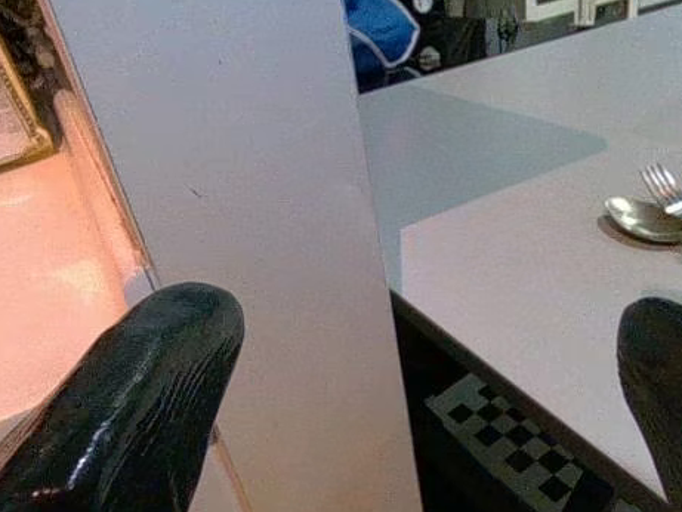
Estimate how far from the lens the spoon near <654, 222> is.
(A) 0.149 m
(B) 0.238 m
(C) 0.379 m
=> C
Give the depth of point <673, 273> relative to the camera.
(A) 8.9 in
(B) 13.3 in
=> B
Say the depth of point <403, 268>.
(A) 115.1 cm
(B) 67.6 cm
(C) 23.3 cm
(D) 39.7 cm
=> D
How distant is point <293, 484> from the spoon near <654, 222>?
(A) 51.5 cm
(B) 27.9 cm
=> B
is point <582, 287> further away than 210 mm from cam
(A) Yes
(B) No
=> A
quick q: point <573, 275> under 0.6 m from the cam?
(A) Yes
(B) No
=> A
